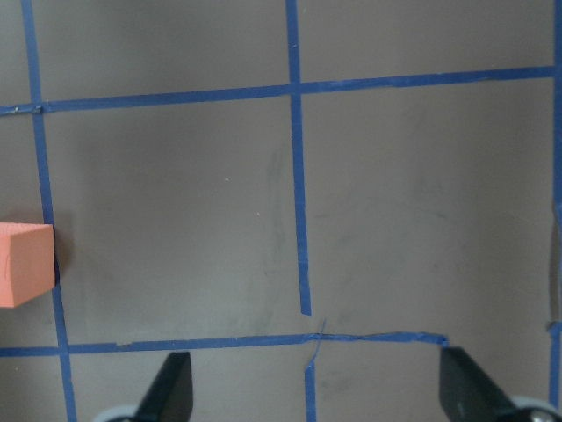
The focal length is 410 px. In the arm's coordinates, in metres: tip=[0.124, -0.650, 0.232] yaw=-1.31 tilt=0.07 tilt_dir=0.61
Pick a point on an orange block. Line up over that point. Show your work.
Orange block: at (26, 243)
Spot straight below the gripper: (303, 263)
Offset right in the picture ≈ -0.243 m
Offset up in the picture ≈ 0.027 m
Picture right, in the arm's axes = (cos(yaw), sin(yaw)) = (cos(-1.31), sin(-1.31)) = (0.258, -0.966)
Picture up, in the arm's axes = (-sin(yaw), cos(yaw)) = (0.966, 0.258)
Move = offset right · picture right + offset up · picture up = -0.243 · (0.258, -0.966) + 0.027 · (0.966, 0.258) = (-0.037, 0.242) m
Target = tip + move = (0.124, -0.650) + (-0.037, 0.242) = (0.087, -0.408) m
Distance to move = √((-0.037)² + 0.242²) = 0.245 m
Lined up before moving (within 0.02 m)? 0.245 ≥ 0.02, so no
